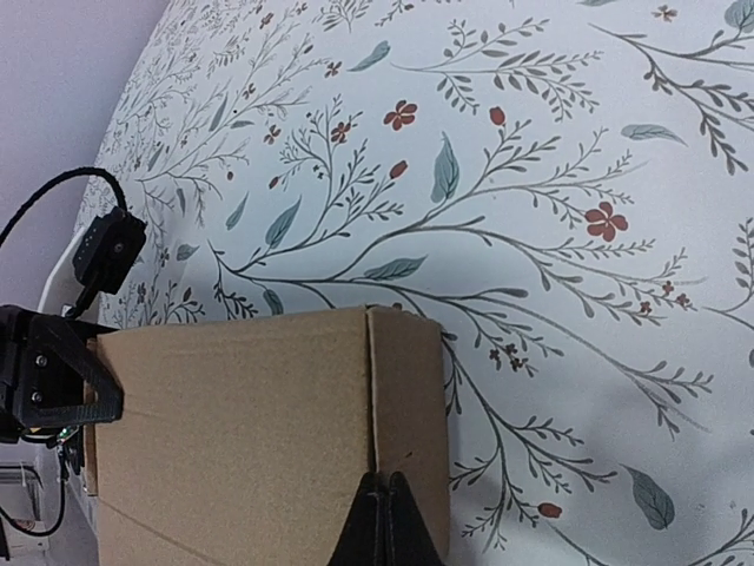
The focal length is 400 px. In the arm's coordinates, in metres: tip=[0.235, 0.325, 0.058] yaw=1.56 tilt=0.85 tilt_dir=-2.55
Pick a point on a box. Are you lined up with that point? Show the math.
Box: at (237, 456)
Spot straight below the gripper: (442, 461)
Gap right in the picture: about -0.054 m
Gap up in the picture: about 0.001 m
Picture right, in the arm's axes = (cos(yaw), sin(yaw)) = (cos(1.56), sin(1.56)) = (0.011, 1.000)
Picture up, in the arm's axes = (-sin(yaw), cos(yaw)) = (-1.000, 0.011)
Move = gap right * picture right + gap up * picture up = -0.054 * (0.011, 1.000) + 0.001 * (-1.000, 0.011) = (-0.002, -0.054) m
New position = tip + move = (0.235, 0.325) + (-0.002, -0.054) = (0.233, 0.271) m
Length of the move = sqrt((-0.002)^2 + (-0.054)^2) = 0.054 m
Lined up (within 0.02 m)? 0.054 >= 0.02, so no
